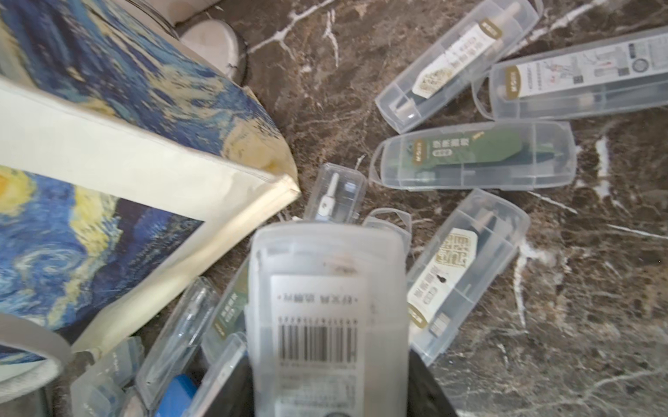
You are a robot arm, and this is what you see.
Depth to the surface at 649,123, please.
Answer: ~7.4 in
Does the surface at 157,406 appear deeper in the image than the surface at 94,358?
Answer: No
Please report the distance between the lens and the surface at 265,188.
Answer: ~10.6 in
